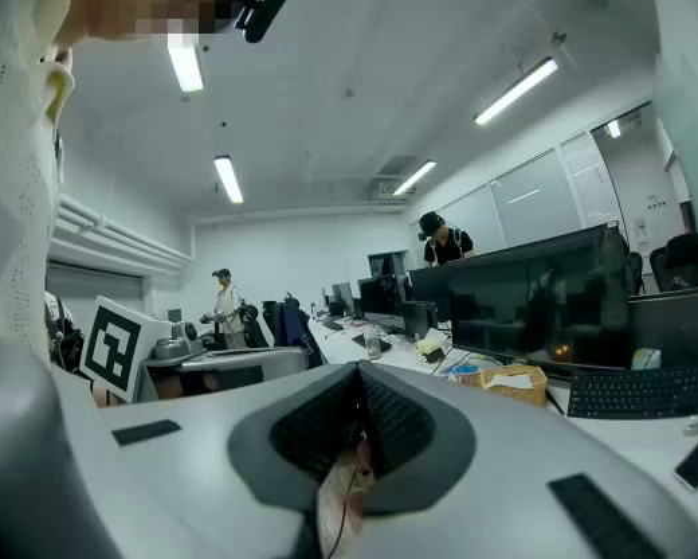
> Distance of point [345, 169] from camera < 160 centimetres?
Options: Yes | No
No
